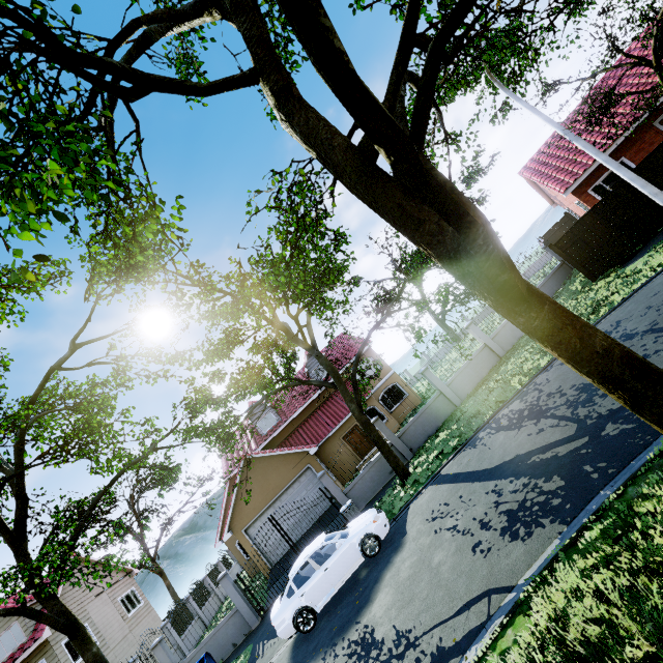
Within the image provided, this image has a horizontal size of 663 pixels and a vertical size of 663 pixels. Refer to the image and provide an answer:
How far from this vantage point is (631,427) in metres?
5.93

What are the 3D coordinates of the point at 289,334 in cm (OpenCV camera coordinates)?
(-203, 13, 1605)

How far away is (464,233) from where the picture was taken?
10.1ft

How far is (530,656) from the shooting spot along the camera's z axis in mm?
4008

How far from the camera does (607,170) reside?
17.7 m

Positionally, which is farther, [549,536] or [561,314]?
[549,536]

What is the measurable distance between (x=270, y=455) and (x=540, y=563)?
16796 millimetres

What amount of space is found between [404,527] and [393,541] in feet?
1.71

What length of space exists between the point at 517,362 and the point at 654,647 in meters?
12.6

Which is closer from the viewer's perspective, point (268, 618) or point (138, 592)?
point (268, 618)

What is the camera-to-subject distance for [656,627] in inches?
123

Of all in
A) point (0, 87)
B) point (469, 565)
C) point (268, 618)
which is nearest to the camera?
point (0, 87)

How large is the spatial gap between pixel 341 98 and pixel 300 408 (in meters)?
25.1

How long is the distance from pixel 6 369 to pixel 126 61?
29.0ft

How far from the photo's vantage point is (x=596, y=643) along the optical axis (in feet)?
11.3

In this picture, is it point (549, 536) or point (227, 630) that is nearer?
point (549, 536)

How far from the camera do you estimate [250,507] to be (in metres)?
19.1

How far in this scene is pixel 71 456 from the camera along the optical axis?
12945mm

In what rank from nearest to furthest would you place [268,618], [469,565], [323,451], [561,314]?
[561,314]
[469,565]
[268,618]
[323,451]

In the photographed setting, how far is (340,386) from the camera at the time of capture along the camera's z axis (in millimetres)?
14445

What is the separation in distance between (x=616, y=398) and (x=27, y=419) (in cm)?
1694

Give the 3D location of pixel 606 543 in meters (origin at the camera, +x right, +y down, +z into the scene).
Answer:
(3.72, 2.86, 4.48)

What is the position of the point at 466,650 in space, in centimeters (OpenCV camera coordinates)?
(202, 477, 496)
